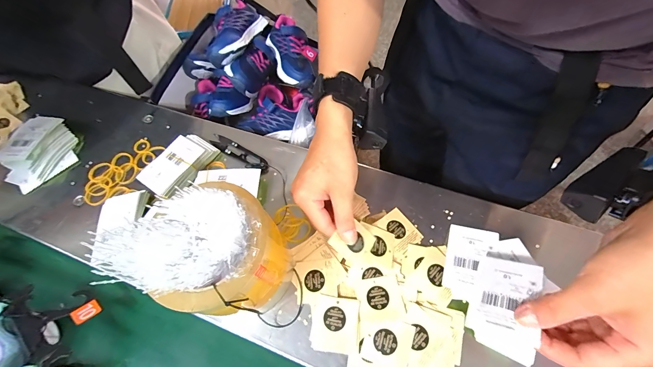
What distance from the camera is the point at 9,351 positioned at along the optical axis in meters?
0.29

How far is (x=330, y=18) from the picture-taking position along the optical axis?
31.5 centimetres

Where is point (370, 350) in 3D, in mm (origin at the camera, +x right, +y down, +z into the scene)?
(43, 163, 287)

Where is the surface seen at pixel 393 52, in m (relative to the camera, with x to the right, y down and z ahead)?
(0.109, -0.211, 0.474)

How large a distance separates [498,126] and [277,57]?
0.39 m

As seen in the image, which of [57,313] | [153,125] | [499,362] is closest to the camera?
[499,362]

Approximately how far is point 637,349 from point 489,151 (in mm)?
292

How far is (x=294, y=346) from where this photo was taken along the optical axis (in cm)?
30.0

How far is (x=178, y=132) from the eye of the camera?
460mm

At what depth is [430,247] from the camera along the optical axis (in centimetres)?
32.7

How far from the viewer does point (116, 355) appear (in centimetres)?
32.7

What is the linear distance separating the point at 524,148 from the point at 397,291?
264 mm

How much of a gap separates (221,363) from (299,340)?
0.299 ft

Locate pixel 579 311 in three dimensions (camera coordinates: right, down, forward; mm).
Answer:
(170, 86, 197)

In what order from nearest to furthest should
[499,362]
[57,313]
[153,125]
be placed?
[499,362], [57,313], [153,125]

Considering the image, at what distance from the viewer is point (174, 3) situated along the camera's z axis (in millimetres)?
1005

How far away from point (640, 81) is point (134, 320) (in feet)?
1.98

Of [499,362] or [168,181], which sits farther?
[168,181]

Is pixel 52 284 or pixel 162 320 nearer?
pixel 162 320

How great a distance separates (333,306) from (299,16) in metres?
1.78

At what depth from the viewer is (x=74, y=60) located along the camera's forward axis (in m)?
0.50

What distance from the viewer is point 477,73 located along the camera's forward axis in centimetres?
37.7

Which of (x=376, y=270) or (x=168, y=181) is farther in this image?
(x=168, y=181)
